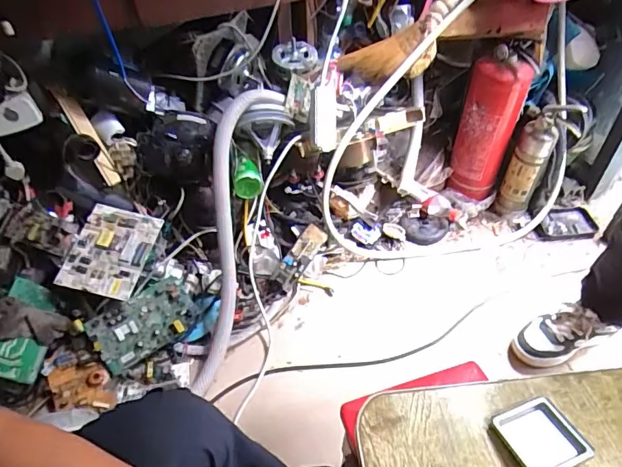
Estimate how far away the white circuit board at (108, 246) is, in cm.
97.2
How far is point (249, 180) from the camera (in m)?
1.066
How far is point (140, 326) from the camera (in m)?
0.986
